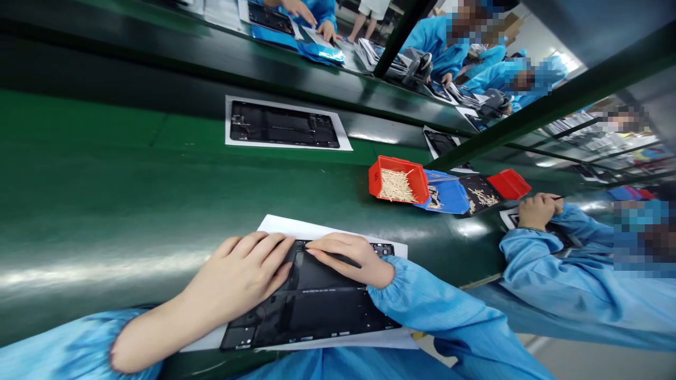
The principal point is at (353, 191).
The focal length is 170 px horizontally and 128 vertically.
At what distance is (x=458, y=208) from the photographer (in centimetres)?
40.9

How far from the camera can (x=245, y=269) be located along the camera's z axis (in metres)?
0.190

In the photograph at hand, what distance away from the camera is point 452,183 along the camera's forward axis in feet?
1.450

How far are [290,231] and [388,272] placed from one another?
0.175 metres

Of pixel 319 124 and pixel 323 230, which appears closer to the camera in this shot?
pixel 323 230

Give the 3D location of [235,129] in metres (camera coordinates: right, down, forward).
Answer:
(-0.250, -0.174, 0.352)

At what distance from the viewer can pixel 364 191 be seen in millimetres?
384

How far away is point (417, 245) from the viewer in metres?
0.358

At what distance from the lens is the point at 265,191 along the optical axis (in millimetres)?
297

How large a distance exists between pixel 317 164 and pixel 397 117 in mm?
462

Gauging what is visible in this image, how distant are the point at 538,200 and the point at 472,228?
24.8 cm

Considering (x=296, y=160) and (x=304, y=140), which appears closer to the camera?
(x=296, y=160)

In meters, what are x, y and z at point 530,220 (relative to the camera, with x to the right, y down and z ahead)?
(0.515, 0.113, 0.480)

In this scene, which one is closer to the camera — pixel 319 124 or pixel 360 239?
pixel 360 239

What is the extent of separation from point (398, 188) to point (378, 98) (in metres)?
0.745

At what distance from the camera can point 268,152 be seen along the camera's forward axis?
0.344 m

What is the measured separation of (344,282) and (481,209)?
1.570 feet

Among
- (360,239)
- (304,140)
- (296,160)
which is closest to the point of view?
(360,239)

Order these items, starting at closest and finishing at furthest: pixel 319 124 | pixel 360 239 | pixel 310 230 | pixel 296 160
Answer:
1. pixel 360 239
2. pixel 310 230
3. pixel 296 160
4. pixel 319 124

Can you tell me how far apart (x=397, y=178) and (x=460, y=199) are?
0.175m

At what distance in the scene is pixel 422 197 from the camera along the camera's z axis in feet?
1.219

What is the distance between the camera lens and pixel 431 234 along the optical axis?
38.2 cm

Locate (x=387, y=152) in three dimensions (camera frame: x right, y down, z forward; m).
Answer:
(0.104, -0.158, 0.504)
